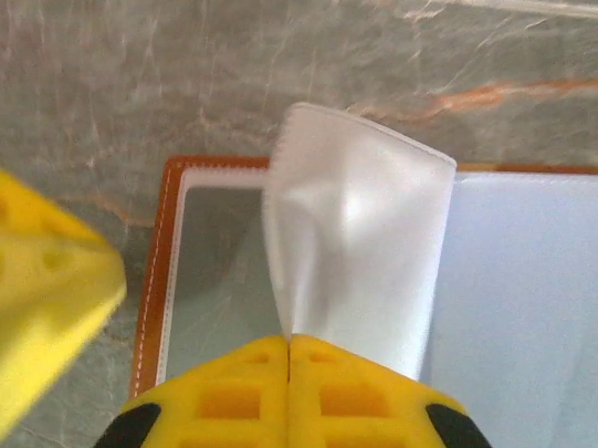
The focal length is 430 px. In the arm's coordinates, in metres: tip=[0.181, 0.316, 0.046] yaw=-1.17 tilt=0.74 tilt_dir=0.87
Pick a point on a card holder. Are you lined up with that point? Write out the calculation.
Card holder: at (210, 264)
Where the gripper would land if lowered straight down: (334, 339)
Gap right in the image ≈ -0.039 m
Gap up in the image ≈ 0.020 m
Image right, in the arm's axes = (cos(yaw), sin(yaw)) = (cos(-1.17), sin(-1.17)) = (0.390, -0.921)
Image up, in the arm's axes = (-sin(yaw), cos(yaw)) = (0.921, 0.390)
Move = gap right × image right + gap up × image up = -0.039 × (0.390, -0.921) + 0.020 × (0.921, 0.390) = (0.003, 0.044) m
Target = tip + move = (0.181, 0.316) + (0.003, 0.044) = (0.184, 0.360) m
Distance to move = √(0.003² + 0.044²) = 0.044 m
Lined up (within 0.02 m)? 0.044 ≥ 0.02, so no
